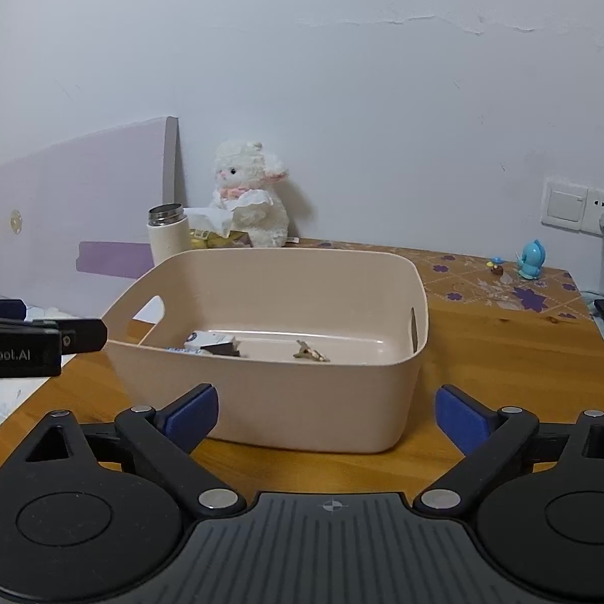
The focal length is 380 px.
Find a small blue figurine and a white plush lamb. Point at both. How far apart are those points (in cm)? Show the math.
Small blue figurine: at (532, 258), depth ≈ 60.8 cm
White plush lamb: at (248, 174), depth ≈ 65.9 cm
Difference across the image ≈ 53.7 cm
Depth difference = 65.9 - 60.8 = 5.1 cm
Distance = √(difference across the image² + depth difference²) = √(53.7² + 5.1²) = 53.9 cm
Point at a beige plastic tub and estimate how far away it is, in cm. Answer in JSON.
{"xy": [358, 306], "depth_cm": 45.4}
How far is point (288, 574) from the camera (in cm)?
4.1
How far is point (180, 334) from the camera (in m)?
0.45
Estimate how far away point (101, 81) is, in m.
0.73
